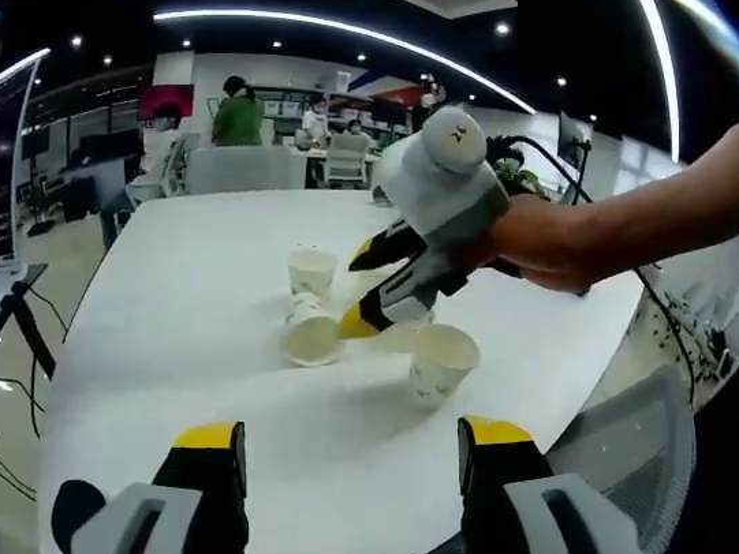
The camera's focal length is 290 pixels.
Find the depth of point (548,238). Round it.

Approximately 16 cm.

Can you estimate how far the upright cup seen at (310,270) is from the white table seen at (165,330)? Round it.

Approximately 24 cm.

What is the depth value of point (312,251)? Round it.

Approximately 45 cm.

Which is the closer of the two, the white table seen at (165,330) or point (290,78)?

The white table seen at (165,330).

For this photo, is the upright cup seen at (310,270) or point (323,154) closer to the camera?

The upright cup seen at (310,270).

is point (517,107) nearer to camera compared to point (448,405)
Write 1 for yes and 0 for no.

0

